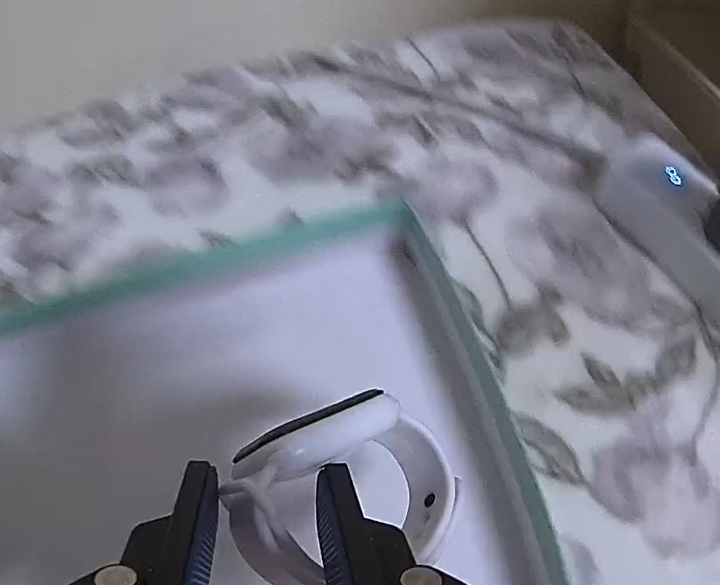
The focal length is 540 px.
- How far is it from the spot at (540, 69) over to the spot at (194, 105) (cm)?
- approximately 25.3 cm
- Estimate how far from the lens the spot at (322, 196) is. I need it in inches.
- approximately 11.3 in
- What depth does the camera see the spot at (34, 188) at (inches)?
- approximately 12.5 in
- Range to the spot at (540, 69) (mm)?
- approximately 361 mm
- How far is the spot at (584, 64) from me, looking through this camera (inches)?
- approximately 14.4 in
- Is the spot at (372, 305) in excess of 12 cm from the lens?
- yes
